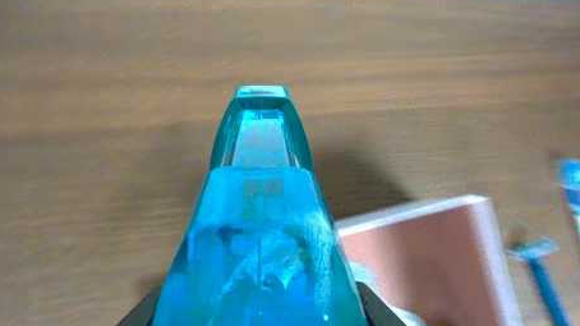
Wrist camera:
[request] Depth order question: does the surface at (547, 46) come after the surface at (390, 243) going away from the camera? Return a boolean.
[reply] true
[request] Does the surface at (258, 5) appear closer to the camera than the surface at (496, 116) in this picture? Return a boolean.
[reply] true
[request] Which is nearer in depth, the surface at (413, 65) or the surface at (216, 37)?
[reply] surface at (216, 37)
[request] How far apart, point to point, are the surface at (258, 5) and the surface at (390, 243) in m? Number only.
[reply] 0.292
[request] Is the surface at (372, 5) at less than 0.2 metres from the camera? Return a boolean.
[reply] false
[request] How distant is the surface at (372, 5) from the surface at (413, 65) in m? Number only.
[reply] 0.086
